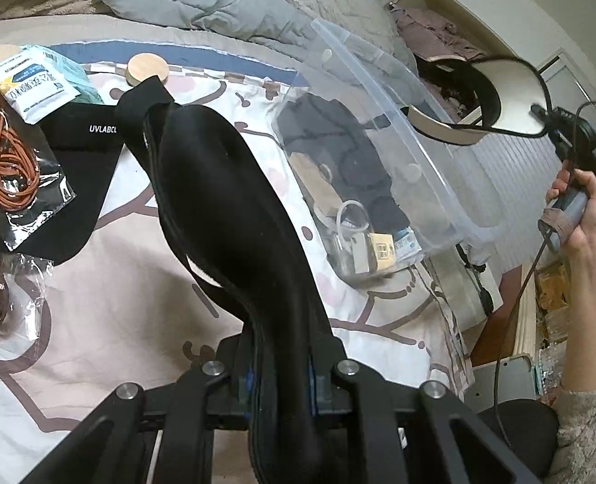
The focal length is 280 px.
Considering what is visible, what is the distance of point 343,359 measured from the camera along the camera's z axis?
0.085m

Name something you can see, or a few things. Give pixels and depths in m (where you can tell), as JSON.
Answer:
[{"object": "clear bin", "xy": [377, 167]}, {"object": "patterned sheet", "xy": [106, 286], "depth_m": 0.203}, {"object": "black visor", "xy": [235, 222], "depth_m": 0.090}]

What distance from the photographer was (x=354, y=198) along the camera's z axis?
0.365 meters

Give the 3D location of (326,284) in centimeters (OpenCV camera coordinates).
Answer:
(3.8, 5.5, 36.1)

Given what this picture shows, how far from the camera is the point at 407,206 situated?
29.0 cm

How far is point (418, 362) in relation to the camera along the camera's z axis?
36.5cm

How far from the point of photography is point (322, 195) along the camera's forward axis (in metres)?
0.405

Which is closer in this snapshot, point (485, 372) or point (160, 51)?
point (160, 51)

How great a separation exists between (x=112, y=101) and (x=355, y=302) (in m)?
0.434

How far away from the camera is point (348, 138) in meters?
0.340

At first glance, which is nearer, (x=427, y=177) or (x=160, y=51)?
(x=427, y=177)

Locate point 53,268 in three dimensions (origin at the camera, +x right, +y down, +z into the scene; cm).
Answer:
(-21.2, 2.3, 17.5)

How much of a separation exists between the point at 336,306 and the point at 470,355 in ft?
1.357

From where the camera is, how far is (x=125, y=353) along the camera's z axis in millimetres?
188

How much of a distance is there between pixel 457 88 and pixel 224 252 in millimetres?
1567

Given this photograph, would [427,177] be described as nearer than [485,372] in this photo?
Yes

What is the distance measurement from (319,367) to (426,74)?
5.174ft

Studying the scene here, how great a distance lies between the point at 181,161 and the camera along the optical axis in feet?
0.285
